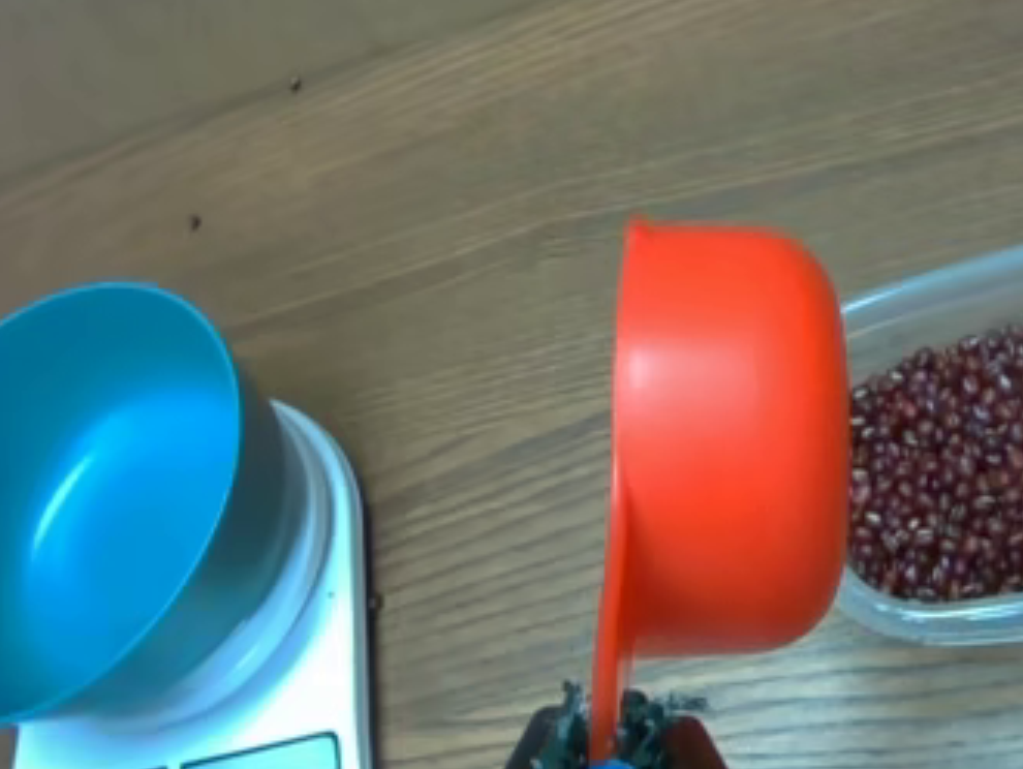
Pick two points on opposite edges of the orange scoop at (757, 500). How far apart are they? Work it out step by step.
Actual size ≈ 2.3 cm
Edges: (612, 491), (844, 506)
Size in the image = √((844 - 612)² + (506 - 491)²) = 232 px
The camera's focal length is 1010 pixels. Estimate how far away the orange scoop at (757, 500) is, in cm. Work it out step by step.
Depth = focal length · actual size / size in the image = 1010 · 2.3 / 232 = 10.0 cm
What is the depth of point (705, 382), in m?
0.093
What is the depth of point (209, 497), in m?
0.412
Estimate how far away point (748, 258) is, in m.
0.102
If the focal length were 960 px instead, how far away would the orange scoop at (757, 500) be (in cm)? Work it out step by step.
Depth = focal length · actual size / size in the image = 960 · 2.3 / 232 = 9.5 cm
